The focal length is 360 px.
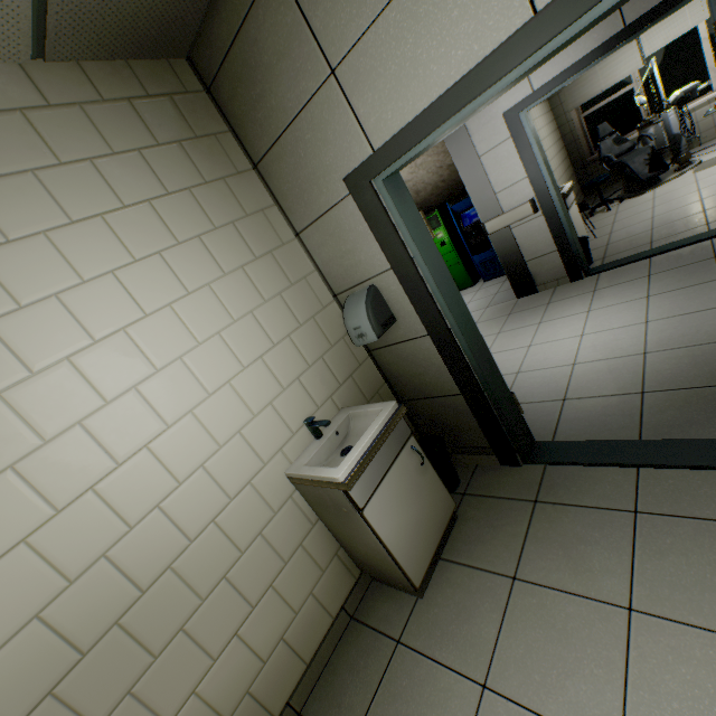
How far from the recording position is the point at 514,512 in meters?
2.21

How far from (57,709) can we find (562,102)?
1054 centimetres

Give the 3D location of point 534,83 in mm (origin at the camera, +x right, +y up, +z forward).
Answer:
(1862, 2902, 3783)

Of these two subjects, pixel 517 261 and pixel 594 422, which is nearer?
pixel 594 422

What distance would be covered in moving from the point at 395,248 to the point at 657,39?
828 cm

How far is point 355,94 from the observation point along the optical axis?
1743mm

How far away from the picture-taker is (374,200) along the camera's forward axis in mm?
1979

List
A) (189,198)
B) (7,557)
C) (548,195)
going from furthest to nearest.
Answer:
(548,195)
(189,198)
(7,557)

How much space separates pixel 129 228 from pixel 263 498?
1.56 m

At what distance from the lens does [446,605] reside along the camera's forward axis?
6.39 ft

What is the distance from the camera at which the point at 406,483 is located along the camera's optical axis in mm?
2092

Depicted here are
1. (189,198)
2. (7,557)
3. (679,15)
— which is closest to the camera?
(7,557)

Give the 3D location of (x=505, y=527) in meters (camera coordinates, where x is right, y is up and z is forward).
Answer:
(0.89, -1.02, 2.16)

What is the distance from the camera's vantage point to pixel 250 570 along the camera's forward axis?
6.12ft

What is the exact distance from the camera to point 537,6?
4.10 feet

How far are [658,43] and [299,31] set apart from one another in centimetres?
828

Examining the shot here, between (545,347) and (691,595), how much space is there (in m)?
2.50

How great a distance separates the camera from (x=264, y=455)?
6.67ft

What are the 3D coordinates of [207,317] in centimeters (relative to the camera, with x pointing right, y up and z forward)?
(-82, 22, 196)

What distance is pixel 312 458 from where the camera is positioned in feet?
6.86

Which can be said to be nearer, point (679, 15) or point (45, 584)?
point (45, 584)

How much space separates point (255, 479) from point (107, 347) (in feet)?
3.22

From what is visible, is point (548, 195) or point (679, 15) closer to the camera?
point (548, 195)
